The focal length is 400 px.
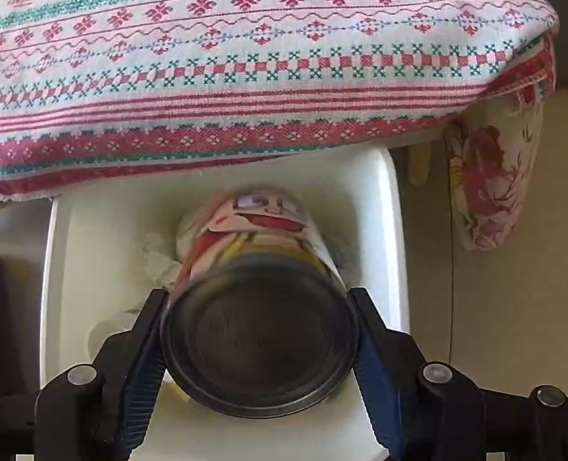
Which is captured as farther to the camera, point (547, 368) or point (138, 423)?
point (547, 368)

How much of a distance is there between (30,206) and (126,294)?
0.337 m

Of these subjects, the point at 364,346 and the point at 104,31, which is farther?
the point at 104,31

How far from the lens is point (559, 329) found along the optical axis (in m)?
0.447

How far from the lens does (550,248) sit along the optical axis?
473 millimetres

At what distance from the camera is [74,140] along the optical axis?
203 millimetres

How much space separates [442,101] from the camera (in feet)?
0.638

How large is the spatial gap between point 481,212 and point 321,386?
1.018ft

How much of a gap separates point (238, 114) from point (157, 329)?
0.132 m

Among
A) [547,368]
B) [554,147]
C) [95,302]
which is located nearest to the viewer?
[95,302]

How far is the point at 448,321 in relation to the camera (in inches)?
18.19

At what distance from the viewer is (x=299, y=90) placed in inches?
7.66

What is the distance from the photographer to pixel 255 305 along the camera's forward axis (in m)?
0.099

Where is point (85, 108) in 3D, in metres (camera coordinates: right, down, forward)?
(-0.112, -0.068, 0.198)

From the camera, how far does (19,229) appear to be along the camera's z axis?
19.87 inches

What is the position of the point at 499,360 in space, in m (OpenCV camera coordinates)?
(0.280, 0.174, 0.446)

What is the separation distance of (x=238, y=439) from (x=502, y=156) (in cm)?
29.0

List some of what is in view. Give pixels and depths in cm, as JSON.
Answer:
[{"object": "red cylindrical snack can", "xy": [258, 292], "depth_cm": 9.8}]
